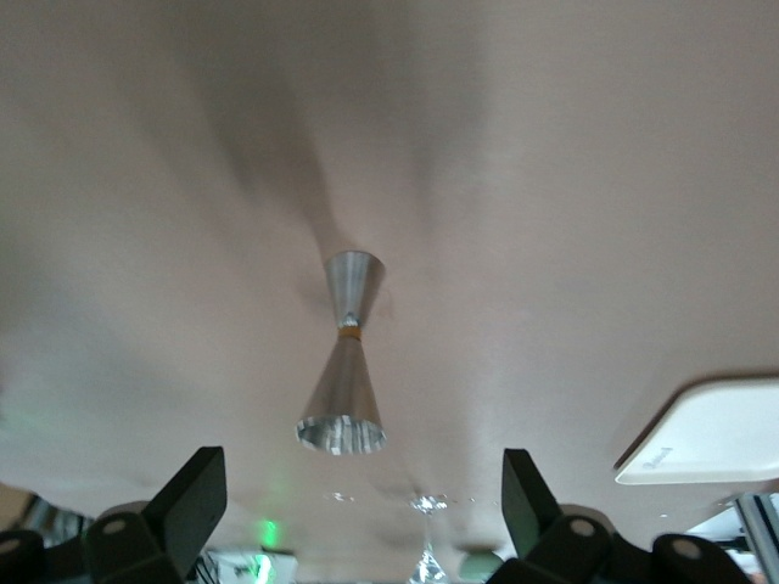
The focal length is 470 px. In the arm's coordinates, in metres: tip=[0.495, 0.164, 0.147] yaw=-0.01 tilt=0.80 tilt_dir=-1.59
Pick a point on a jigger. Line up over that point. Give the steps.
Jigger: pixel (345, 365)
Where the gripper would land: (371, 190)
Gap right in the picture ~ -0.016 m
Gap up in the picture ~ -0.057 m
Picture right, in the arm's axes = (cos(yaw), sin(yaw)) = (cos(-0.01), sin(-0.01)) = (1.000, -0.010)
Picture up, in the arm's axes = (-sin(yaw), cos(yaw)) = (0.010, 1.000)
Move = gap right * picture right + gap up * picture up = -0.016 * (1.000, -0.010) + (-0.057) * (0.010, 1.000) = (-0.017, -0.057) m
Goal = tip + move = (0.495, 0.164) + (-0.017, -0.057) = (0.478, 0.107) m
Length of the move = sqrt((-0.017)**2 + (-0.057)**2) = 0.059 m
Lined up to begin with (within 0.02 m)? 0.059 >= 0.02, so no
